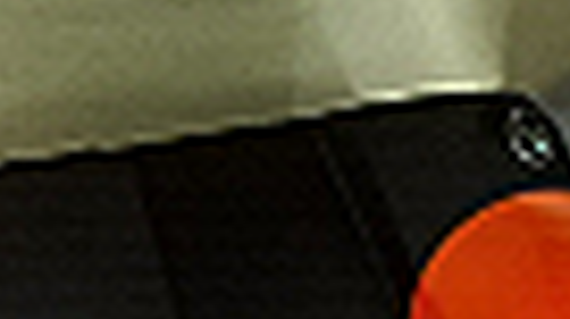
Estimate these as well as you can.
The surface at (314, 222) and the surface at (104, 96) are 35.1 centimeters apart.
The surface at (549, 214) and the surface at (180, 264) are 41.5 centimeters apart.
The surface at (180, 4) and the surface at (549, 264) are 82.3 centimeters apart.
